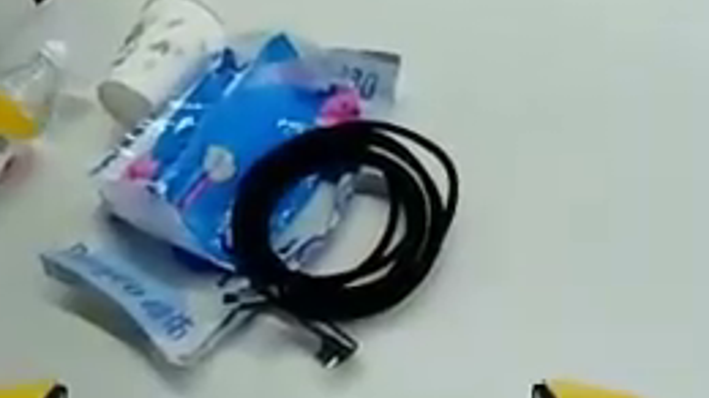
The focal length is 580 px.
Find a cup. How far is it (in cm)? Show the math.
Pixel: (175, 34)
Endpoints: (104, 105), (204, 5)
Size in the image = √((204 − 104)² + (105 − 5)²) = 141 px
Real size ≈ 9.4 cm
Depth = focal length × real size ÷ size in the image = 580 × 9.4 ÷ 141 = 38.7 cm
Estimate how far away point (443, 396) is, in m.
0.212
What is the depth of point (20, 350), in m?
0.281
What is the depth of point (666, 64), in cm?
30.7
